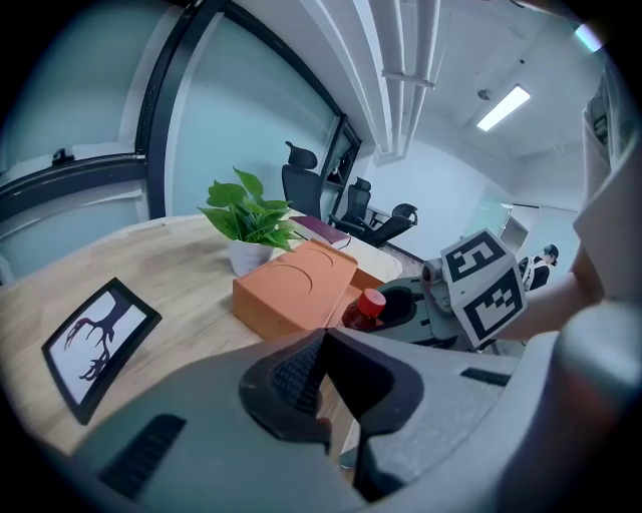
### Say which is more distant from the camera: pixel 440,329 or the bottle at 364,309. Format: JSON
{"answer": "bottle at 364,309"}

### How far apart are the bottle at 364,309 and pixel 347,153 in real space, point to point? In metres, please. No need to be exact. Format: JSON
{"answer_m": 2.90}

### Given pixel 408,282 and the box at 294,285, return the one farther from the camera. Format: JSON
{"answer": "box at 294,285"}

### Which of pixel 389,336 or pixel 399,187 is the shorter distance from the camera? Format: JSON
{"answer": "pixel 389,336"}

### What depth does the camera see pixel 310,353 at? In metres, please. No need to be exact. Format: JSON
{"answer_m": 0.08}

